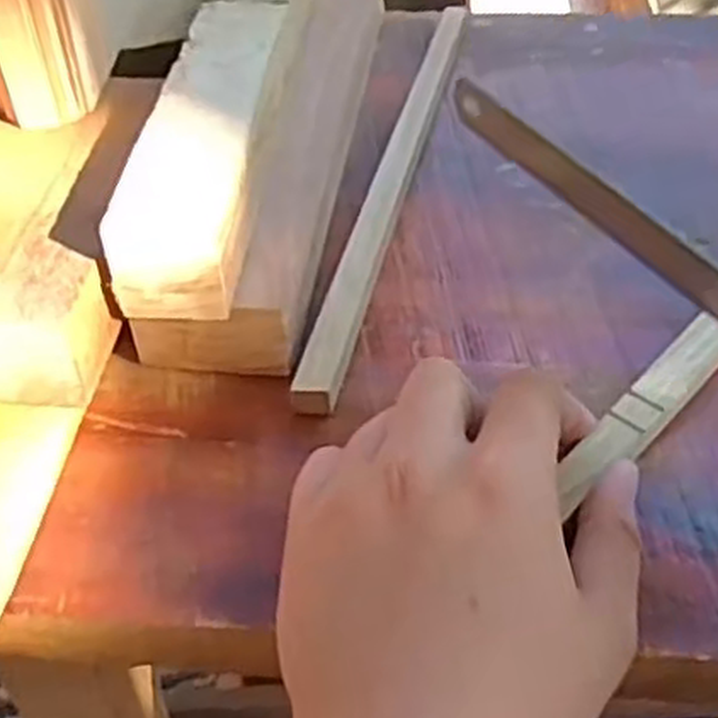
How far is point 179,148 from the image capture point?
0.323m

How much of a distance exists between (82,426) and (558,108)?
28.5cm

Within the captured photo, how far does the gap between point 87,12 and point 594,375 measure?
0.236 metres

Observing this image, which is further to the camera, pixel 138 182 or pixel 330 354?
pixel 330 354

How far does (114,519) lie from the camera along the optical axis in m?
0.311

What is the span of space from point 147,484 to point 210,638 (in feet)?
0.193

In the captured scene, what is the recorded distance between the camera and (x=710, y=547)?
0.299 meters

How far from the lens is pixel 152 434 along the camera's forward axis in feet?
1.102

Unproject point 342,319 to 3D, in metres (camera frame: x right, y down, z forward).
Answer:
(-0.006, -0.015, 0.362)

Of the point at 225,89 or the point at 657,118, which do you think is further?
the point at 657,118

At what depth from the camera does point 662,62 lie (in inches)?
20.11

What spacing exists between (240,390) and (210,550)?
0.069 metres

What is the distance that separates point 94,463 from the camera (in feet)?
1.070

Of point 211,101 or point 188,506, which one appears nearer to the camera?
point 188,506

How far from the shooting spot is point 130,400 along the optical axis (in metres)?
0.348

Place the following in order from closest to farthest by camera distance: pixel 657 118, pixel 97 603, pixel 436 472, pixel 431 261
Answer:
pixel 436 472, pixel 97 603, pixel 431 261, pixel 657 118

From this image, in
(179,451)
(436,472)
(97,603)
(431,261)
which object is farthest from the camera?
(431,261)

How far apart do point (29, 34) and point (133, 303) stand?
0.110 metres

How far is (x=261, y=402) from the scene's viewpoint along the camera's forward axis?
346mm

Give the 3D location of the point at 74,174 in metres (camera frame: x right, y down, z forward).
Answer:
(-0.105, -0.068, 0.350)

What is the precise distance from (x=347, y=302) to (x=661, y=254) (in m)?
0.125

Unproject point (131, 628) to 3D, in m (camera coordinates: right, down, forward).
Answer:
(-0.069, 0.082, 0.291)

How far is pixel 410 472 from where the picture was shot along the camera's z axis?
26.3cm
